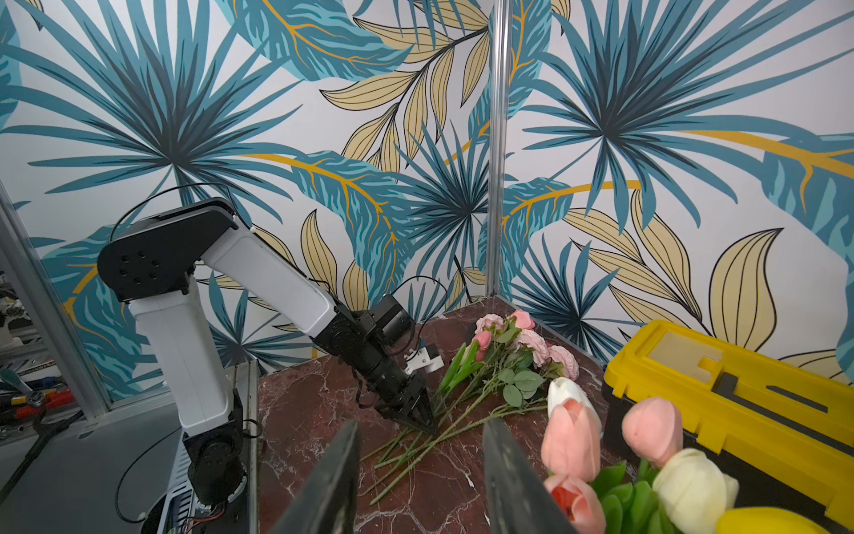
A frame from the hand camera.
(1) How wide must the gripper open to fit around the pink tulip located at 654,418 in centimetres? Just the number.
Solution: 4.0
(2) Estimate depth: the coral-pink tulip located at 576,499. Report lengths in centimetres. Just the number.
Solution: 15.3
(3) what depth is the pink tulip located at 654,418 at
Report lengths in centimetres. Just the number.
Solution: 20.9
